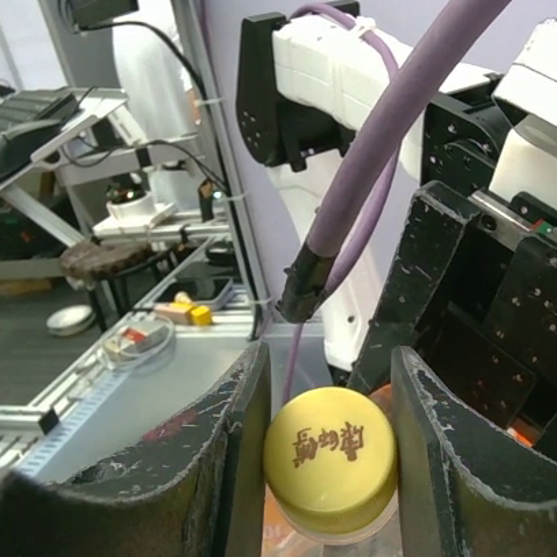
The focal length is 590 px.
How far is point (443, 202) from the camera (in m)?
0.184
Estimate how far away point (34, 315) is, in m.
3.147
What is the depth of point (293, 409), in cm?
12.7
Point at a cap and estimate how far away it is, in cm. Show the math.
Position in the image: (328, 443)
Opposite edges: (330, 387), (330, 534)
Size in pixels = 534 - 387 = 147 px
Physical size ≈ 2.9 cm
Distance = focal length · physical size / size in pixels = 590 · 2.9 / 147 = 11.6 cm
